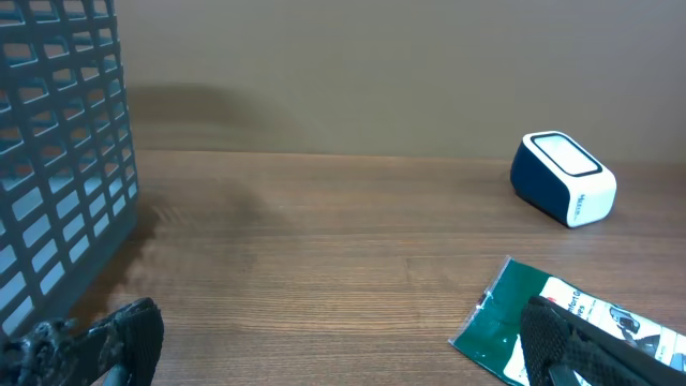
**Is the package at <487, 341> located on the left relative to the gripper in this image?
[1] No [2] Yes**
[1]

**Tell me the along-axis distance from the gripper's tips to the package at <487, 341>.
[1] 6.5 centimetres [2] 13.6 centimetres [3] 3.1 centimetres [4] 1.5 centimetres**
[2]

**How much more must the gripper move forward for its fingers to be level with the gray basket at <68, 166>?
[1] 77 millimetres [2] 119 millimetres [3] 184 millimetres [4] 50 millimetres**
[3]

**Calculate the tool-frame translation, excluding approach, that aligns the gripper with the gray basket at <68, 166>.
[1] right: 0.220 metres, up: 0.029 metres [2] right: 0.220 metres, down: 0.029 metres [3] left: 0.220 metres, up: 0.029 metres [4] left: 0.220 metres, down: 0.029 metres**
[4]

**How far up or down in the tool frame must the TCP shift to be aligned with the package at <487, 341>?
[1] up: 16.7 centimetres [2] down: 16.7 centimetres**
[2]

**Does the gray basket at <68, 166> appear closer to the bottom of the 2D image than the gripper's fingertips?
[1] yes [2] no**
[2]

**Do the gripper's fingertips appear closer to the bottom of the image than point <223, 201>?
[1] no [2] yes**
[2]

